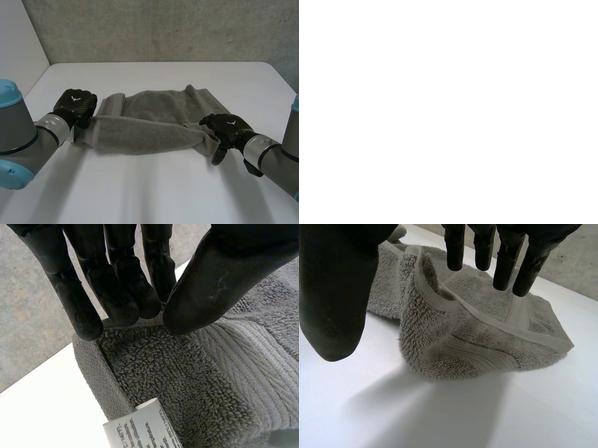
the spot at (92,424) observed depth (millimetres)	334
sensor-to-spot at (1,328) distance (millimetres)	542
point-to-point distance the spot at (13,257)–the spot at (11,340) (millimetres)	224
